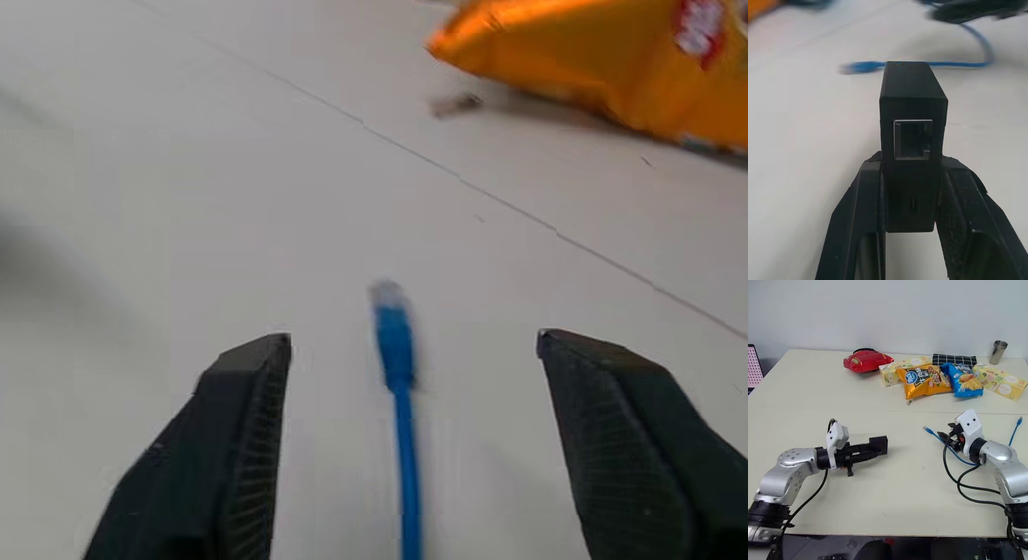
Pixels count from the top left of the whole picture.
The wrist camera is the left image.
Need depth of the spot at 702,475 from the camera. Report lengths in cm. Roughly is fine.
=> 6cm
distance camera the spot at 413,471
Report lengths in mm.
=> 154mm
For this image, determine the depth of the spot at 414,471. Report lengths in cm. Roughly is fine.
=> 15cm
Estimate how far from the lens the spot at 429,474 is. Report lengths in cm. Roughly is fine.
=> 16cm
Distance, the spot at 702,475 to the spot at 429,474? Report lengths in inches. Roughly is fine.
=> 4in
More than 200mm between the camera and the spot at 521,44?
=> Yes
